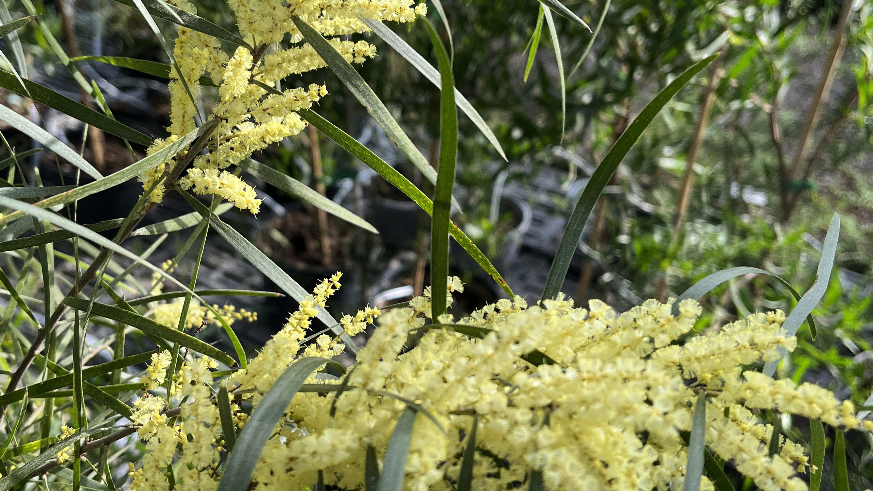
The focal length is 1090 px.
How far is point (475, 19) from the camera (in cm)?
115.2
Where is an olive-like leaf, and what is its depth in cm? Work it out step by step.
Location: (442, 182)
Edge pixels: (434, 29), (437, 319)
Apparent size = sqrt((437 - 434)^2 + (319 - 29)^2) = 290 px
Real size: about 9.9 cm
Depth = focal length * real size / apparent size = 1090 * 9.9 / 290 = 37.2 cm
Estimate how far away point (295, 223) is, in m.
1.43
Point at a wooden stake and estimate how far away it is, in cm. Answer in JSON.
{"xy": [815, 105], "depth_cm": 107.9}
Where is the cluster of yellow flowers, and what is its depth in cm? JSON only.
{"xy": [455, 382], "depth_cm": 33.8}
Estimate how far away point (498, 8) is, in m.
1.13
